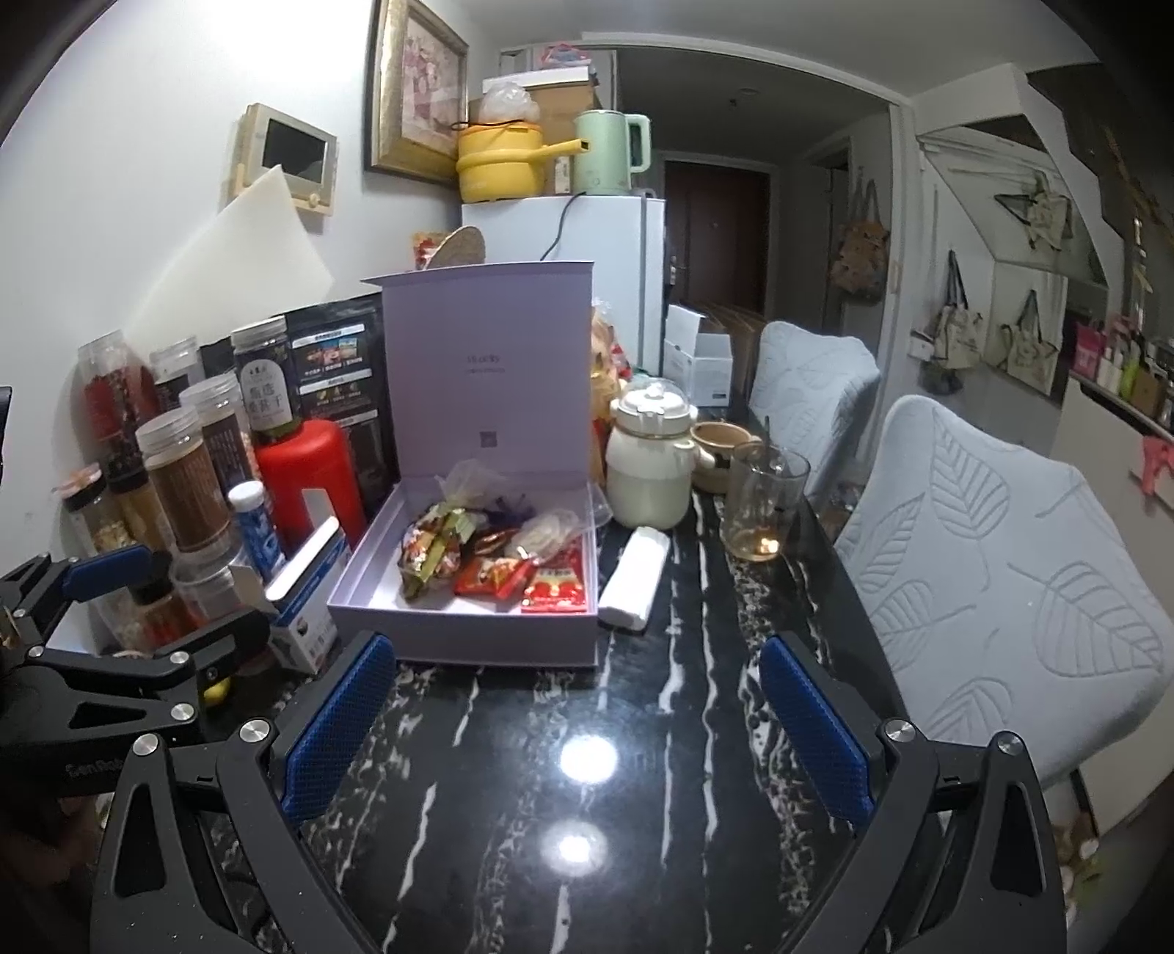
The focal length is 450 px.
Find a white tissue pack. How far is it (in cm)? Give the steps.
Location: (637, 576)
Edges: (614, 571), (657, 587)
Size in the image = sqrt((657 - 614)^2 + (587 - 571)^2) = 46 px
Physical size ≈ 4.3 cm
Distance from the camera = focal length * physical size / size in the image = 450 * 4.3 / 46 = 42.1 cm
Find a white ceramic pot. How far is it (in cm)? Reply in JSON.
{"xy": [652, 463], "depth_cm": 45.5}
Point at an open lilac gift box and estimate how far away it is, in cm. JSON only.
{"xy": [456, 639], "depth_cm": 33.2}
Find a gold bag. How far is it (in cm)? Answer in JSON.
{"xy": [429, 547], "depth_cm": 38.6}
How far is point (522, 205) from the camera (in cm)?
93.4
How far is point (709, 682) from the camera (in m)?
0.331
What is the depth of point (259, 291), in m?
0.449
